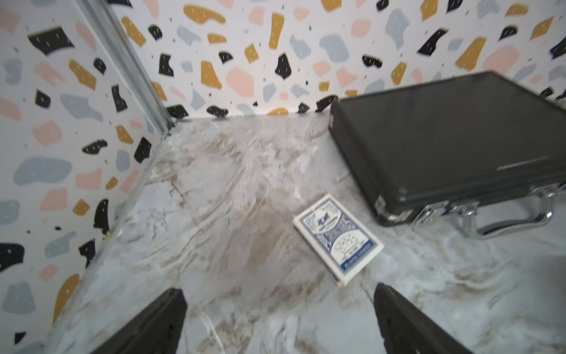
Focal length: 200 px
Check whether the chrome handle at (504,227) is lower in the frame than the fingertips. No.
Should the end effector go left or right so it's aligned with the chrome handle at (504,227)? Right.
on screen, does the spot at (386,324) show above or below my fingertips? Below.
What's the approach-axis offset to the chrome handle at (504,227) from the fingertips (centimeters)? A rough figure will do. Approximately 13 cm.
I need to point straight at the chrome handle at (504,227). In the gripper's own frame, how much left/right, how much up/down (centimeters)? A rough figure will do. 27 cm to the right, 6 cm down.
